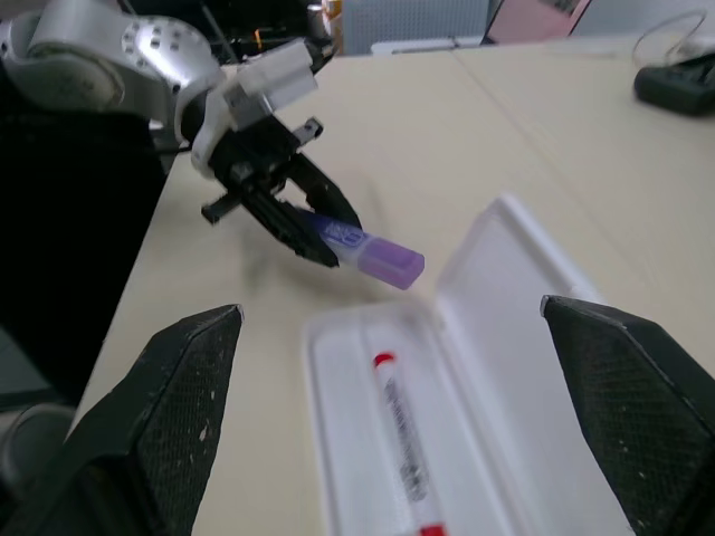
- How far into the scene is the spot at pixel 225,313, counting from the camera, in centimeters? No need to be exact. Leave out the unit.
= 9
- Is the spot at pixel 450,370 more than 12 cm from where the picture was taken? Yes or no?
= yes
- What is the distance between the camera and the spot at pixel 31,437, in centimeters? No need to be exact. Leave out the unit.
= 37
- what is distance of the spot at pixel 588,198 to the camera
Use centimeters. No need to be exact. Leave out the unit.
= 43
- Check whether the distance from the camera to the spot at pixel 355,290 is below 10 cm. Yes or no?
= no
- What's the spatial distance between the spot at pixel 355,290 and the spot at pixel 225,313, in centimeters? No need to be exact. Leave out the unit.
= 24
